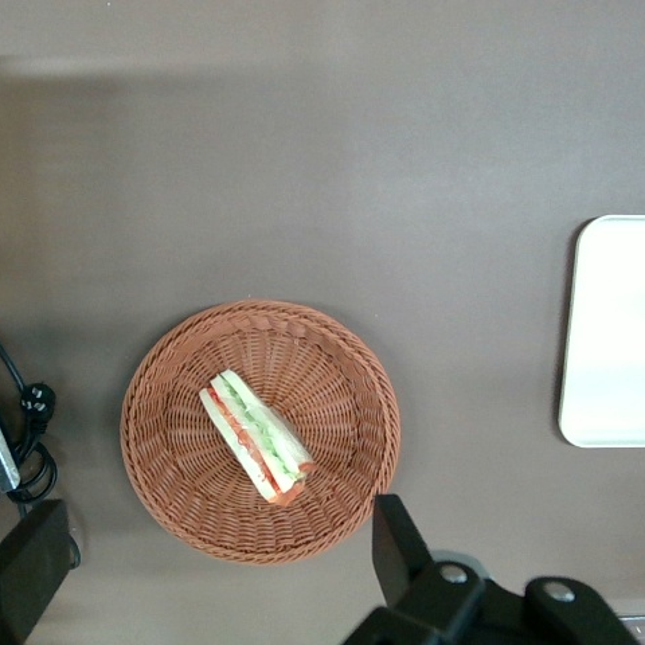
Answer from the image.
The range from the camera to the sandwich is 0.505 meters.
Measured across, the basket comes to 0.291 meters.
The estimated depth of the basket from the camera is 0.577 meters.
